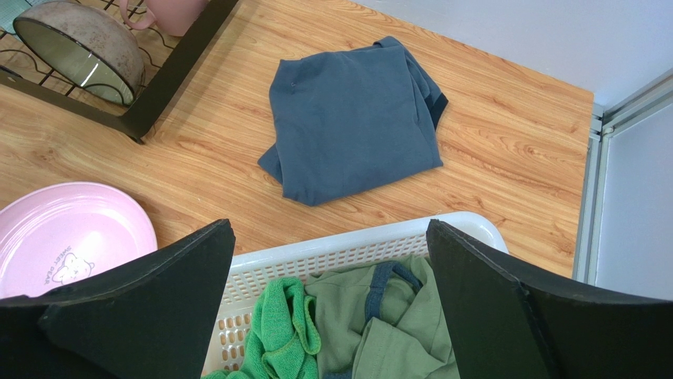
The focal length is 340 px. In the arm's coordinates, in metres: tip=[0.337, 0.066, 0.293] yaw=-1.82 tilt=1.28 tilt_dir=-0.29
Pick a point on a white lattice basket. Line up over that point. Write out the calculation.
White lattice basket: pixel (305, 258)
Going straight down, the gripper lands at: (308, 286)
Error right in the image ~ -0.005 m
Error up in the image ~ 0.021 m
Image right, in the arm's axes = (cos(yaw), sin(yaw)) = (cos(-1.82), sin(-1.82)) = (-0.247, -0.969)
Image up, in the arm's axes = (-sin(yaw), cos(yaw)) = (0.969, -0.247)
Move = error right * image right + error up * image up = -0.005 * (-0.247, -0.969) + 0.021 * (0.969, -0.247) = (0.022, 0.000) m
Goal = tip + move = (0.337, 0.066) + (0.022, 0.000) = (0.359, 0.066) m
Length of the move = sqrt(0.022**2 + 0.000**2) = 0.022 m
Lined up to begin with (within 0.02 m)? 0.022 >= 0.02, so no
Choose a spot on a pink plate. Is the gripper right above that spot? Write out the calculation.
Pink plate: pixel (75, 228)
Going straight down, the gripper lands at: (308, 286)
Error right in the image ~ -0.272 m
Error up in the image ~ 0.069 m
Image right, in the arm's axes = (cos(yaw), sin(yaw)) = (cos(-1.82), sin(-1.82)) = (-0.247, -0.969)
Image up, in the arm's axes = (-sin(yaw), cos(yaw)) = (0.969, -0.247)
Move = error right * image right + error up * image up = -0.272 * (-0.247, -0.969) + 0.069 * (0.969, -0.247) = (0.134, 0.247) m
Goal = tip + move = (0.337, 0.066) + (0.134, 0.247) = (0.471, 0.313) m
Length of the move = sqrt(0.134**2 + 0.247**2) = 0.281 m
Lined up (within 0.02 m)? 0.281 >= 0.02, so no
